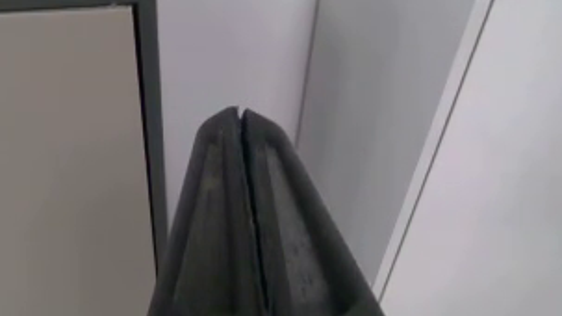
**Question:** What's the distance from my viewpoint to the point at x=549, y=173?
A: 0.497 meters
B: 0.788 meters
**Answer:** A

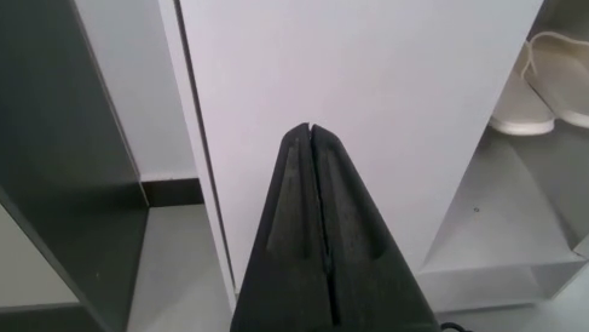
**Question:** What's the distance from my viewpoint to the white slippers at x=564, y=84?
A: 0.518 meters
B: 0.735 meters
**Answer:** A

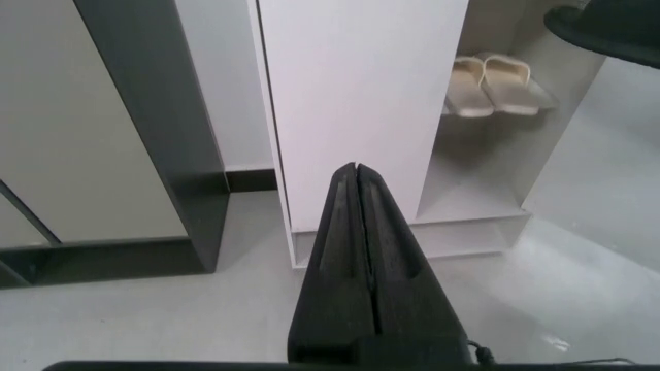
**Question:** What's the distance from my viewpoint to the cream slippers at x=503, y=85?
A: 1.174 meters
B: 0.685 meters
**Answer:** B

